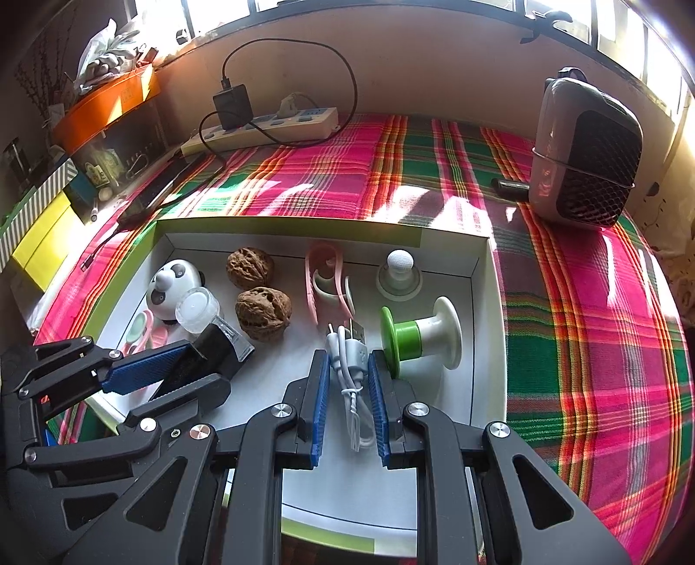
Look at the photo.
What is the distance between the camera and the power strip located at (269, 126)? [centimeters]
roughly 29.9 cm

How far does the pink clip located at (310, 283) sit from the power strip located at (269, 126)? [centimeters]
roughly 28.0 cm

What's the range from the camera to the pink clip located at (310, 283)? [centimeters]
roughly 14.1 cm

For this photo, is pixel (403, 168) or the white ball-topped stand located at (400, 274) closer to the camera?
the white ball-topped stand located at (400, 274)

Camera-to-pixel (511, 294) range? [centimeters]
roughly 14.5 cm

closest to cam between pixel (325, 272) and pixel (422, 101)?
pixel (325, 272)

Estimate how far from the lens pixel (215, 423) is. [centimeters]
roughly 11.6 cm

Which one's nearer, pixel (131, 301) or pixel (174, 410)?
pixel (174, 410)

